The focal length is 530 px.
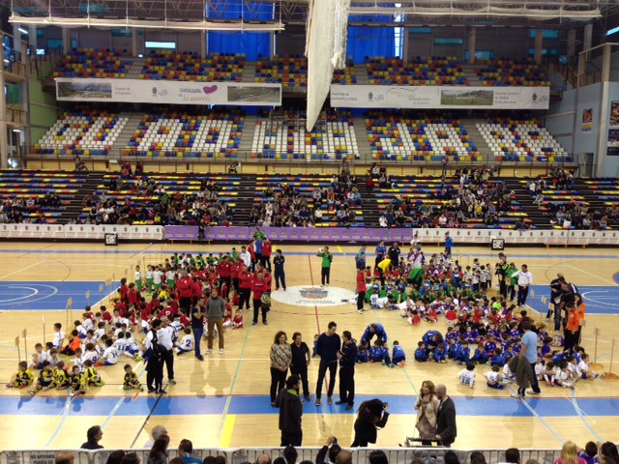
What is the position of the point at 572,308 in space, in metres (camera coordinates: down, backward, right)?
(1.89, -12.89, 6.44)

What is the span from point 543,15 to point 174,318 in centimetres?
3086

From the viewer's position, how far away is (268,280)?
1543cm

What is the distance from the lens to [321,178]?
3897 cm

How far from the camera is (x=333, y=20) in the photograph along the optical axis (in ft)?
7.59

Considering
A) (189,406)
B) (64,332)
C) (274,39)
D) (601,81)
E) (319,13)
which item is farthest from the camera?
(274,39)

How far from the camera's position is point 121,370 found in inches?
480

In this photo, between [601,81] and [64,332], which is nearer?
[64,332]

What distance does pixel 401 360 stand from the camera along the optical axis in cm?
1268

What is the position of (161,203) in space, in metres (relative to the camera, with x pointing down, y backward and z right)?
(-1.79, -32.97, -9.31)

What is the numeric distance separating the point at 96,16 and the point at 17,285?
2878cm

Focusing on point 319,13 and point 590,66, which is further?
point 590,66

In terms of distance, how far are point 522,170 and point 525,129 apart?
18.7ft

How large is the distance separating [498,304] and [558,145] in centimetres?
3306

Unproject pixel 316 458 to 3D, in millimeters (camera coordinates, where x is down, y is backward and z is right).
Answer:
(2614, -6059, 84)

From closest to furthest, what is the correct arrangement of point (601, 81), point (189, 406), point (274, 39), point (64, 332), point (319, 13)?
point (319, 13)
point (189, 406)
point (64, 332)
point (601, 81)
point (274, 39)

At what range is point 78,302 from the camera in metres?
17.9

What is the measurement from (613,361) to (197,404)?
1035cm

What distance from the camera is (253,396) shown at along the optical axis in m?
10.8

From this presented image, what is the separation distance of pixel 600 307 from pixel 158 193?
26637 millimetres

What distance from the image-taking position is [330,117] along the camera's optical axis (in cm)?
4716

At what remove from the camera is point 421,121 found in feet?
154

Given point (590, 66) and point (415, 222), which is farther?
point (590, 66)
